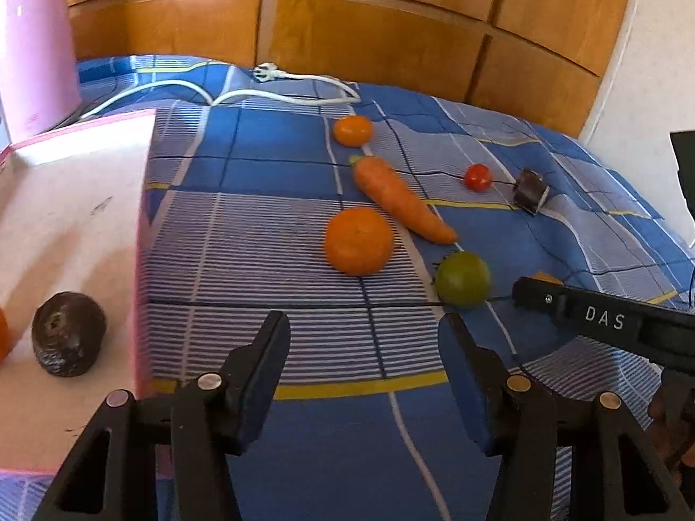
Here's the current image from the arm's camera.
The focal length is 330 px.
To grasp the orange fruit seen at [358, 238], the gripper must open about 39 millimeters.
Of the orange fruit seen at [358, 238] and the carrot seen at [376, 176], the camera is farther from the carrot.
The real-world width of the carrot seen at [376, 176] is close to 24 millimeters.
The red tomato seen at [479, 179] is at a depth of 305 millimeters.
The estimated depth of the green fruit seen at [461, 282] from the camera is 177 millimeters.
